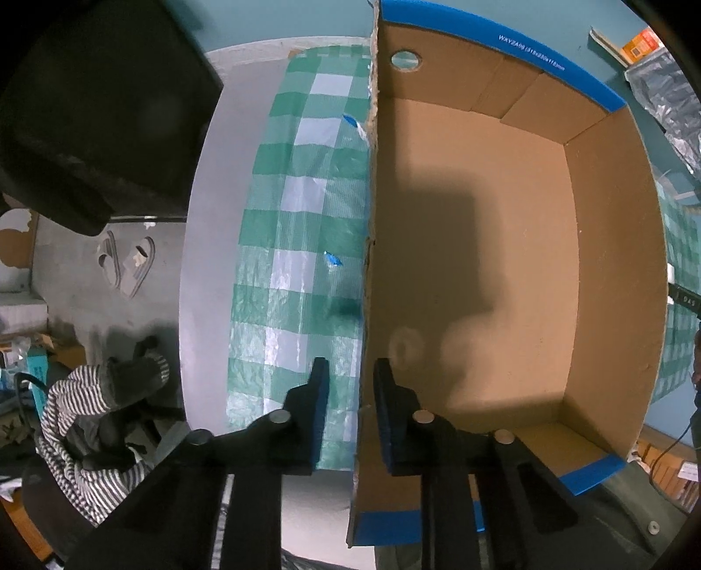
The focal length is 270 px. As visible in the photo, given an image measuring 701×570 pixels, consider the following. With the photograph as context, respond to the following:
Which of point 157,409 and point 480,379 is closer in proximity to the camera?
point 480,379

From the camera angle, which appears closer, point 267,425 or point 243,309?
point 267,425

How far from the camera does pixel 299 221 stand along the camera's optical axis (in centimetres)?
19.4

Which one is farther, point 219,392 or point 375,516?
point 219,392

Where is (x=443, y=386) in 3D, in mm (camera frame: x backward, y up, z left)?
(-197, -73, -76)

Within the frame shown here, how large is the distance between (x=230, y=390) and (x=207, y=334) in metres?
0.050

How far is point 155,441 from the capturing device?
81.9cm

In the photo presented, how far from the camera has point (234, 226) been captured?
0.195 m

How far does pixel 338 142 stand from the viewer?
0.193 metres

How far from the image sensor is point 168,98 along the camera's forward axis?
1.393ft

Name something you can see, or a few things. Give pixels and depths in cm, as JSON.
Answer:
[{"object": "empty cardboard box", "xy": [482, 246], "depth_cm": 19.4}]

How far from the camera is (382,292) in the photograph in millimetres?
195

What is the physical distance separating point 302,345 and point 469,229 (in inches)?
6.25

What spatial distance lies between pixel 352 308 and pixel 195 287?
5.14 inches

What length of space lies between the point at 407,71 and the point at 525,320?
0.230 meters

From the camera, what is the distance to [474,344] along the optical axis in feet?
0.644

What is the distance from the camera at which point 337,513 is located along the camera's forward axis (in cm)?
21.3

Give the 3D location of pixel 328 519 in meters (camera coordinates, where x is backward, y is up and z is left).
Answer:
(-0.215, -0.242, 0.021)
